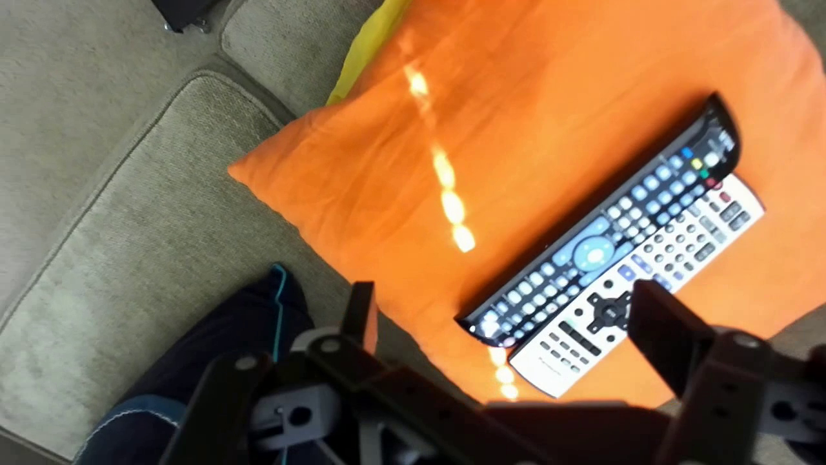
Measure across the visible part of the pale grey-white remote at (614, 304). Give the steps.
Actual size ≈ 19.6 cm
Edges: (528, 381), (746, 187)
Apparent size = sqrt((746 - 528)^2 + (381 - 187)^2) = 292 px
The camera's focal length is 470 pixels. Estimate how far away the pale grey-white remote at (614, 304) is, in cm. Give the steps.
Distance from the camera = focal length * actual size / apparent size = 470 * 19.6 / 292 = 31.5 cm
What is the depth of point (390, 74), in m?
0.314
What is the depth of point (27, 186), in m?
0.977
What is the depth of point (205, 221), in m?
0.536
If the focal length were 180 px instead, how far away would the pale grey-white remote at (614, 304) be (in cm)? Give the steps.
Distance from the camera = focal length * actual size / apparent size = 180 * 19.6 / 292 = 12.1 cm
